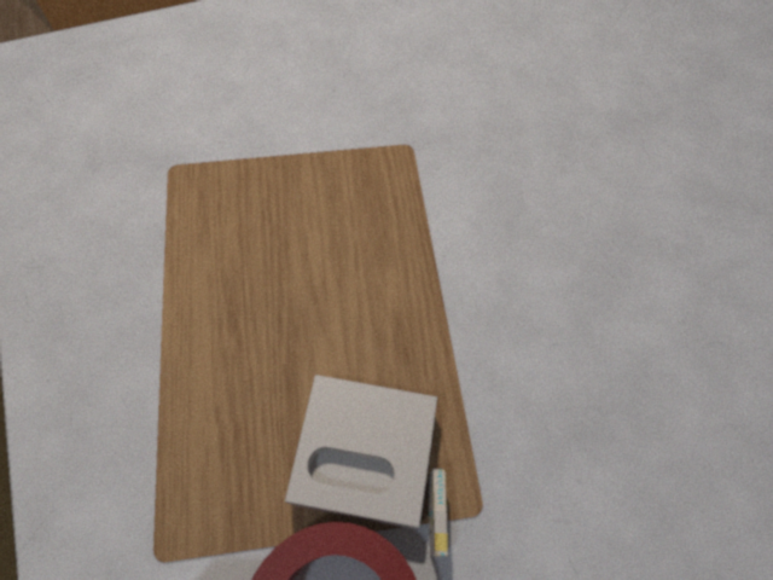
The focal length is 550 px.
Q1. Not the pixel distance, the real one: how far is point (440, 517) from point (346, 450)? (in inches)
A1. 3.1

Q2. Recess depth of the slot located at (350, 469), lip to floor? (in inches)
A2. 0.7

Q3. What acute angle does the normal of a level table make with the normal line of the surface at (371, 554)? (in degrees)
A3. 0

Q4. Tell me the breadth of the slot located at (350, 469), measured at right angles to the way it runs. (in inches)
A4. 1.0

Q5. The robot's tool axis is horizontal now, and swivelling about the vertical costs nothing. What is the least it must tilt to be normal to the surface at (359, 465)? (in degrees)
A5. 90

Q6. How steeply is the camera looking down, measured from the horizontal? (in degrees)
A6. 65

